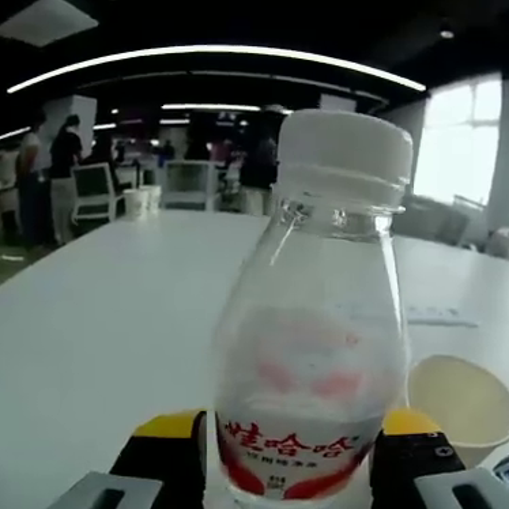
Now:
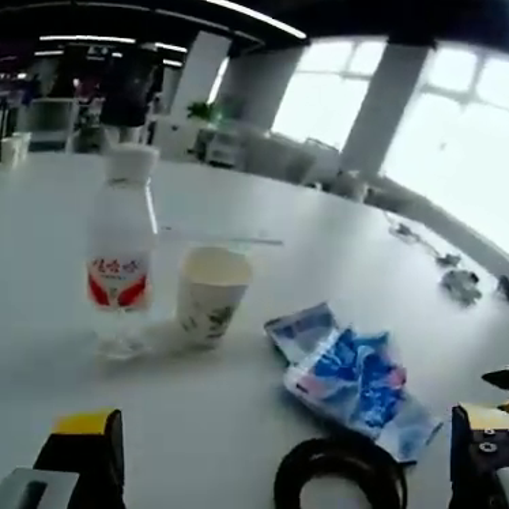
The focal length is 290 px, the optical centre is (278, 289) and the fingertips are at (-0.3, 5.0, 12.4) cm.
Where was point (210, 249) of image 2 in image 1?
[441, 361]
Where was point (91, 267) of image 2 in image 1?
[227, 432]
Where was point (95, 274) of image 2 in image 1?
[236, 448]
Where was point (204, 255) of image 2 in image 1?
[434, 371]
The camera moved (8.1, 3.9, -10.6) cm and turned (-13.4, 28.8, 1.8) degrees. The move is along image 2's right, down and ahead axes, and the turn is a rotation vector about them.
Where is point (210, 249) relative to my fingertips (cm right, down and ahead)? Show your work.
Same point in image 1: (441, 361)
Lens distortion: too large to triangulate
Depth by eye ≈ 27.9 cm
Right of the camera ≈ -6.8 cm
Down from the camera ≈ -4.0 cm
From the fingertips = (right, down, depth) − fingertips = (-6.8, -4.0, 27.9) − (-0.3, 5.0, 12.4) = (-6.5, -9.0, 15.5) cm
Between the fingers? no
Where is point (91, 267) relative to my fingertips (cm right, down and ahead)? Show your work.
Same point in image 1: (227, 432)
Lens distortion: too large to triangulate
Depth by eye ≈ 17.0 cm
Right of the camera ≈ -13.0 cm
Down from the camera ≈ -1.6 cm
From the fingertips = (right, down, depth) − fingertips = (-13.0, -1.6, 17.0) − (-0.3, 5.0, 12.4) = (-12.7, -6.6, 4.6) cm
Between the fingers? no
